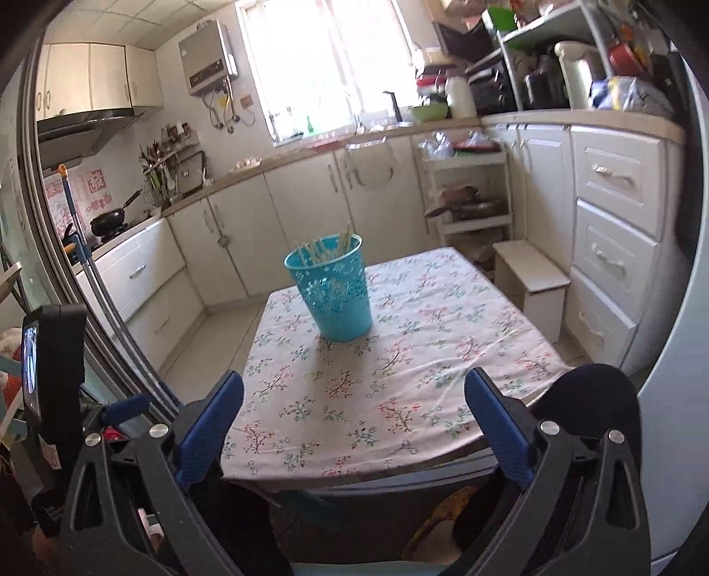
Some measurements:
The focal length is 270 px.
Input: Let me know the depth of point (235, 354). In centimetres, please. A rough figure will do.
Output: I'd say 124 cm.
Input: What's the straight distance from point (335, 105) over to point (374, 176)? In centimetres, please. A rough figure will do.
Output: That's roughly 85 cm.
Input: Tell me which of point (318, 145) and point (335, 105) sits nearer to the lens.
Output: Pretty sure it's point (318, 145).
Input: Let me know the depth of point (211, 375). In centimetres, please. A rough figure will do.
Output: 113 cm.
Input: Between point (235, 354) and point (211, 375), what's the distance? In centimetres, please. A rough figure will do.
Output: It comes to 17 cm.
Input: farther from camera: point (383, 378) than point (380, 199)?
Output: no
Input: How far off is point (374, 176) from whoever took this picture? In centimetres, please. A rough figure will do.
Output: Maybe 111 cm.
